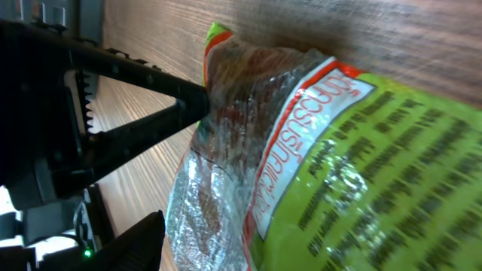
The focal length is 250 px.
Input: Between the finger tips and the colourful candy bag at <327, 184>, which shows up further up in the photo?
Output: the colourful candy bag at <327, 184>
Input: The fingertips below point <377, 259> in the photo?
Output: nope
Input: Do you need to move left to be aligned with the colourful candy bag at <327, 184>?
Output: nope
